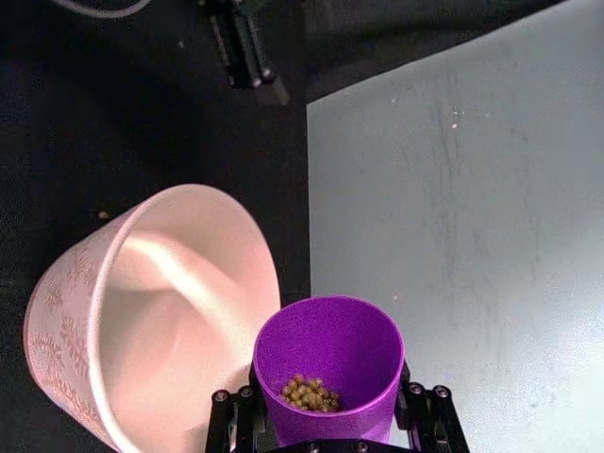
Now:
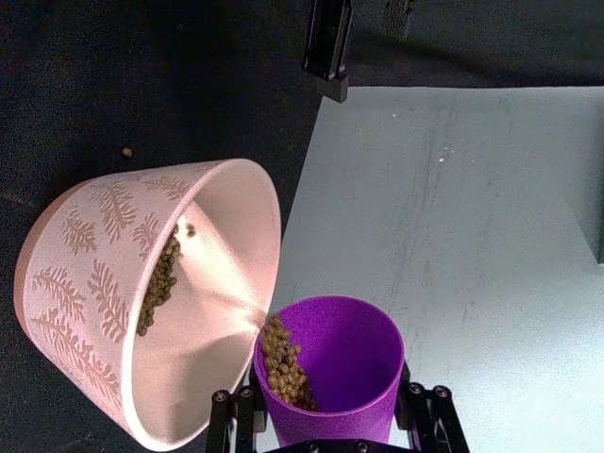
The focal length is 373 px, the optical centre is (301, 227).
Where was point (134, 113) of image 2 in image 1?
[100, 179]
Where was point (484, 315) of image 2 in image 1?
[555, 267]
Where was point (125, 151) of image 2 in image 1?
[101, 214]
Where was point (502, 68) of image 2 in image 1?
[482, 13]
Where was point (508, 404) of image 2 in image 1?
out of view
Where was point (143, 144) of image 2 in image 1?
[118, 204]
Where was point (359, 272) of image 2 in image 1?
[408, 263]
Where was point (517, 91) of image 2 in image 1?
[510, 29]
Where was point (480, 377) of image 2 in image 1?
[575, 334]
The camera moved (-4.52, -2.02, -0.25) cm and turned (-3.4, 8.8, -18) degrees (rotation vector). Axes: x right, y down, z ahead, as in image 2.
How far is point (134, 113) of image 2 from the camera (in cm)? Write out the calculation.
Same point in image 1: (100, 179)
Lens distortion: small
With the camera's turn undone = (100, 179) rotated by (3.4, -8.8, 18) degrees = (48, 74)
Disparity in x = 48 − 134 = -86 px
Pixels from centre = 48 − 301 = -253 px
Depth = (focal length × move right − pixels from centre × move ahead) ÷ disparity = (373 × (-4.52) − (-253) × (-0.25)) ÷ (-86) = (-1685.96 − 63.25) ÷ (-86) = -1749.21 ÷ (-86) = 20.3 cm
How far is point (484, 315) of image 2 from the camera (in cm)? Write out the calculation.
Same point in image 1: (555, 267)
Lens distortion: small
With the camera's turn undone = (555, 267) rotated by (3.4, -8.8, 18) degrees = (459, 304)
Disparity in x = 459 − 484 = -25 px
Pixels from centre = 459 − 301 = 158 px
Depth = (focal length × move right − pixels from centre × move ahead) ÷ disparity = (373 × (-4.52) − 158 × (-0.25)) ÷ (-25) = (-1685.96 − (-39.5)) ÷ (-25) = -1646.46 ÷ (-25) = 65.9 cm
